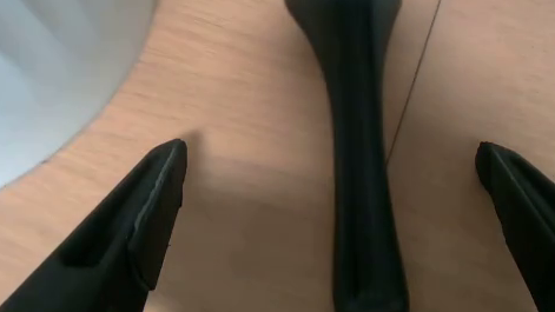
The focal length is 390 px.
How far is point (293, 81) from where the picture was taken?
15.4cm

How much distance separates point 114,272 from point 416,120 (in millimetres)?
111

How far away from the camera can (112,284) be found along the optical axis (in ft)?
0.253

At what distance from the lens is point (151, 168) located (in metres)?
0.109

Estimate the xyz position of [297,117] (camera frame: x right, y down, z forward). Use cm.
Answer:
(0.8, -1.5, 14.9)

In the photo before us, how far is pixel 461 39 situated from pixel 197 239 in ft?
0.418

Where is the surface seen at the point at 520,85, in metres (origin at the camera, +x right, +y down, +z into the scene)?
(0.093, -0.027, 0.141)

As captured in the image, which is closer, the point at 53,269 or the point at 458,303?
the point at 53,269

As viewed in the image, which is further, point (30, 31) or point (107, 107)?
point (107, 107)

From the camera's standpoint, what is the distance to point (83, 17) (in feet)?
0.434

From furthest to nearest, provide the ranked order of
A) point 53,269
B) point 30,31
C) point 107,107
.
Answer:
point 107,107 → point 30,31 → point 53,269

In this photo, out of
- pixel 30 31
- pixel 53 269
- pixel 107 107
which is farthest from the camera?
pixel 107 107

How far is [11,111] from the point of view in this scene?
12.6 cm

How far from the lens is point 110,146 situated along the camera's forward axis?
0.509ft

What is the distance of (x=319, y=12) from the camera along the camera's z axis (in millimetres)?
151

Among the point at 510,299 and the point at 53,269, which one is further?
the point at 510,299

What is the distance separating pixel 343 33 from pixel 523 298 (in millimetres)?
111

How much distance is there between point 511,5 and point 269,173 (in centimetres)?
12.0

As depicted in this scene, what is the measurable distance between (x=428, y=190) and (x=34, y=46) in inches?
5.28

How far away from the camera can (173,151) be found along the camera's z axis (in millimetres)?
119

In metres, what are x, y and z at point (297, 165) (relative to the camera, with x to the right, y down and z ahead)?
(0.008, 0.004, 0.144)

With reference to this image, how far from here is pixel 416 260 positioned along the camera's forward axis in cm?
12.7

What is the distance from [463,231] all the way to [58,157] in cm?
15.2
